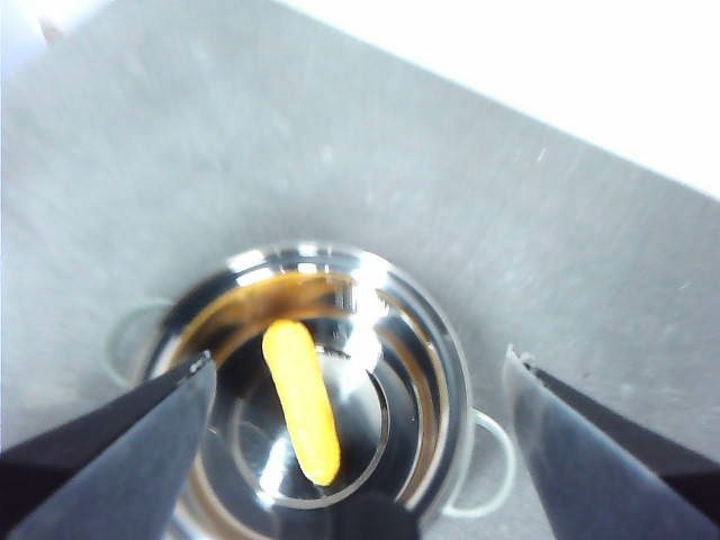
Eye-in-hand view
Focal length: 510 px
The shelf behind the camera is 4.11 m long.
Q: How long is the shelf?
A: The shelf is 4.11 m long.
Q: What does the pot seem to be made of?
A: The pot seems to be made of shiny metal, probably stainless steel.
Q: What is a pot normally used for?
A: A pot is normally used for cooking food.
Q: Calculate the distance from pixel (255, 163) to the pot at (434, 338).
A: It's about 33.8 cm.
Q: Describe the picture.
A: A gripper is over a shiny metal pot with two handles, which holds a long yellow-orange object and sits on a grey surface.
